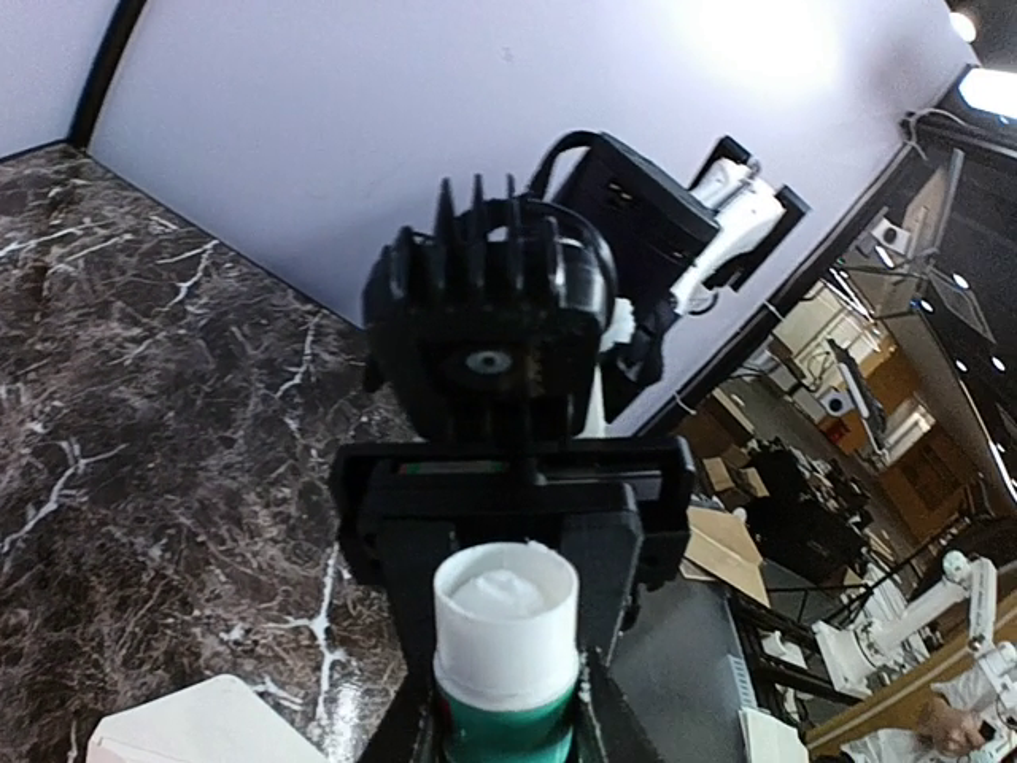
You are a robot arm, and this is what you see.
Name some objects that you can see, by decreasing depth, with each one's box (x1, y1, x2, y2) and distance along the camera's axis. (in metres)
1. cardboard box: [702, 389, 755, 447], 3.581 m
2. cardboard box: [702, 458, 769, 510], 3.351 m
3. cardboard box: [682, 507, 769, 607], 0.862 m
4. computer monitor: [828, 339, 887, 453], 0.608 m

